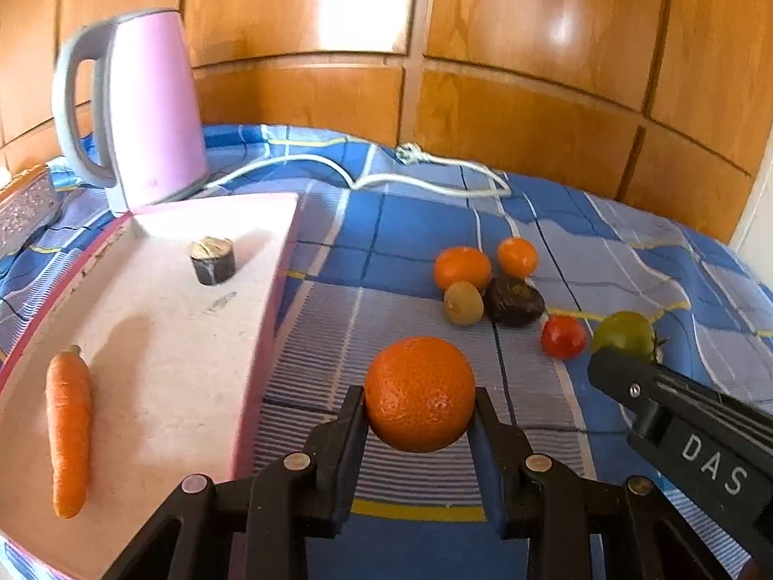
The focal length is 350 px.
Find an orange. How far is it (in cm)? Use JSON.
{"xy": [420, 381], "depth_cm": 10.1}
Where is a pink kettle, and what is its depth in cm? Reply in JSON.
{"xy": [147, 128], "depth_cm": 25.1}
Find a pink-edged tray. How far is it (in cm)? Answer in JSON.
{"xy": [179, 353], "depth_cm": 17.0}
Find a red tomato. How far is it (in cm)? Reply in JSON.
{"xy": [564, 338], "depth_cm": 20.7}
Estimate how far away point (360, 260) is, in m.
0.28
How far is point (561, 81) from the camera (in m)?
0.41
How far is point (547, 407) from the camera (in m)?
0.18
